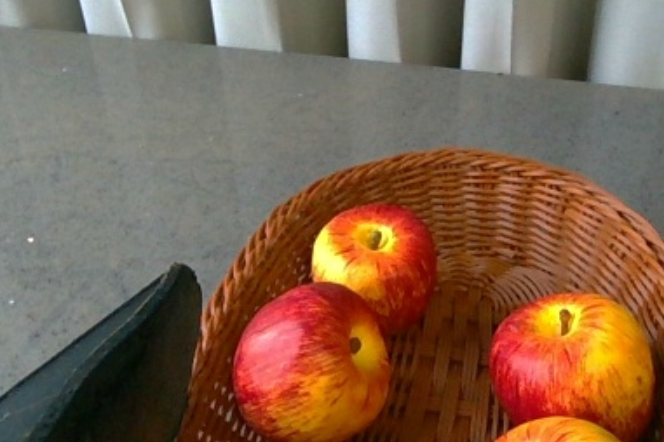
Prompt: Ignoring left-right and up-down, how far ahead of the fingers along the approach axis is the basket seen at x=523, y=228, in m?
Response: About 0.279 meters along the axis.

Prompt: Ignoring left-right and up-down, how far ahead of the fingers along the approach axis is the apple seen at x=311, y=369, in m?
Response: About 0.127 meters along the axis.

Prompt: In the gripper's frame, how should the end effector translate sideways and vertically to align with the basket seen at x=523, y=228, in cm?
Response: The in-plane displacement from the gripper axis to the basket seen at x=523, y=228 amounts to 6.3 centimeters to the right and 20.0 centimeters down.

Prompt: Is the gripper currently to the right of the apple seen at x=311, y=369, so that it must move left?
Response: Yes

